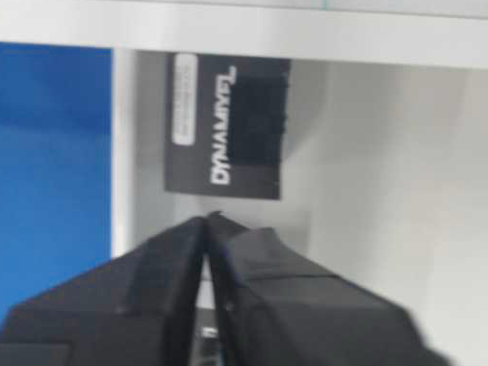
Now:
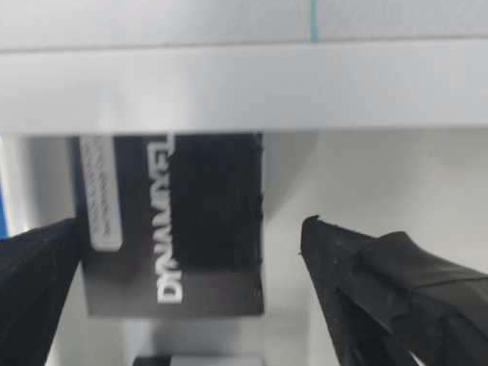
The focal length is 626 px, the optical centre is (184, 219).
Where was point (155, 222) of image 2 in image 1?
[215, 127]
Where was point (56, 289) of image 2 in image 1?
on the gripper
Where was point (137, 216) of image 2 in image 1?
[205, 123]
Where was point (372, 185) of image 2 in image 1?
[361, 139]
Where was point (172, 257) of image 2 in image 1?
[225, 153]
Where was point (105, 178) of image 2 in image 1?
[188, 96]
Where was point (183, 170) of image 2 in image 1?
[238, 95]
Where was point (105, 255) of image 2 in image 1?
[180, 148]
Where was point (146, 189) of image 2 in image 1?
[212, 104]
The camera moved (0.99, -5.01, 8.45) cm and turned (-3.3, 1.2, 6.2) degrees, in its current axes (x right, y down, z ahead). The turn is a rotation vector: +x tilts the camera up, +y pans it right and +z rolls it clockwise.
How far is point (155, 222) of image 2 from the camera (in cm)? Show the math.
Match in image 1: (215, 127)
Lens distortion: small
Without the rotation = (215, 127) rotated by (3.3, -1.2, -6.2) degrees = (190, 88)
Disparity in y = 88 - 222 = -134 px
Pixels from centre = 88 - 219 = -131 px
Depth = (focal length * move down - pixels from centre * move ahead) / disparity = (626 * (-5.01) - (-131) * 8.45) / (-134) = (-3136.26 - (-1106.95)) / (-134) = -2029.31 / (-134) = 15.1 cm
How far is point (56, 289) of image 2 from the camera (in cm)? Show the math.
Match in image 1: it moves with the camera, so can't triangulate
Depth by eye: about 13.8 cm
